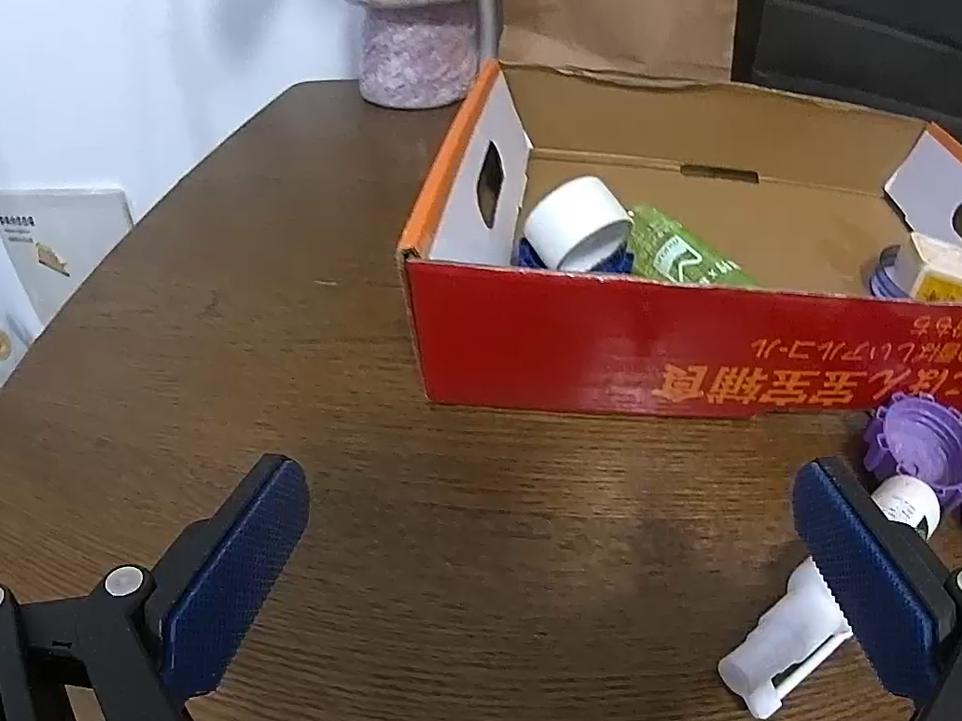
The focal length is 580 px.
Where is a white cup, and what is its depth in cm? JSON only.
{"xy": [575, 222], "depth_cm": 24.1}
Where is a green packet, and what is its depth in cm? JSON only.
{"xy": [683, 257], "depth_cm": 25.5}
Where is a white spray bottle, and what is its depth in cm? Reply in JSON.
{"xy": [804, 617], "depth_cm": 13.2}
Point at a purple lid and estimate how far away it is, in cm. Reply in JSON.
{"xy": [921, 445], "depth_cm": 19.8}
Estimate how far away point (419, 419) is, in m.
0.21
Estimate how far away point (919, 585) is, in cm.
6.0
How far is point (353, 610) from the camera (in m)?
0.15
